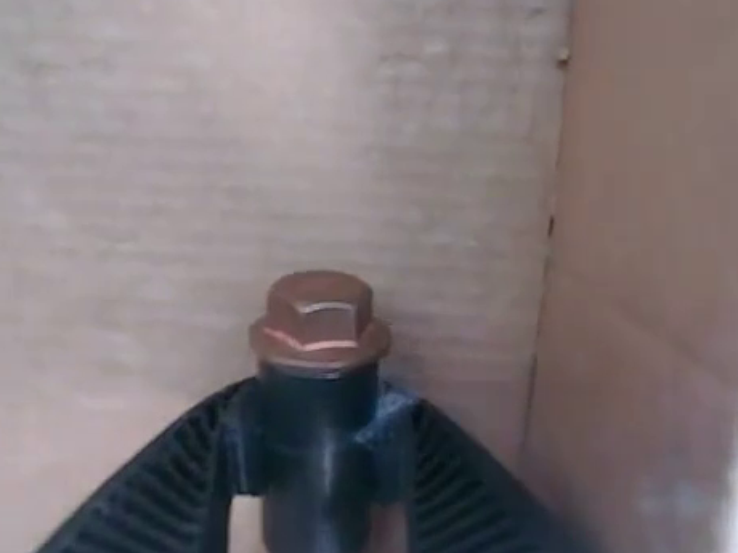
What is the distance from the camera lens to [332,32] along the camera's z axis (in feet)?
0.441

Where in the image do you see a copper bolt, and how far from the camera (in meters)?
(320,321), 0.111 meters

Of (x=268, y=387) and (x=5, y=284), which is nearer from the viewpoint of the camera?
(x=268, y=387)

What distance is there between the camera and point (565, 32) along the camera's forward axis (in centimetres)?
13.2

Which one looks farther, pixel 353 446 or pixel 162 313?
pixel 162 313

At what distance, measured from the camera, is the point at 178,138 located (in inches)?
5.52

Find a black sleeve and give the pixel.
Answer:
(307,459)

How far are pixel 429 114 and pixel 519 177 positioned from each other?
2.1 cm

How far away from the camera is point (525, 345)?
142 mm

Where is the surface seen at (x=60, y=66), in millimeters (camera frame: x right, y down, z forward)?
(-58, -40, 140)

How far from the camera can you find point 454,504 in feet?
0.320

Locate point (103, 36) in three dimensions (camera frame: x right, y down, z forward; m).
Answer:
(-0.050, -0.045, 0.138)

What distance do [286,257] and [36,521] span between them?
0.079 metres

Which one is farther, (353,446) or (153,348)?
(153,348)

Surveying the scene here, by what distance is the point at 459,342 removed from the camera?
143mm

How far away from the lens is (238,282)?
144mm

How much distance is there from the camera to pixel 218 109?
13.9 cm

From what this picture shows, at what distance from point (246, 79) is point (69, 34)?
3.4cm

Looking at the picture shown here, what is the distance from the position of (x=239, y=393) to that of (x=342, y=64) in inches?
2.48
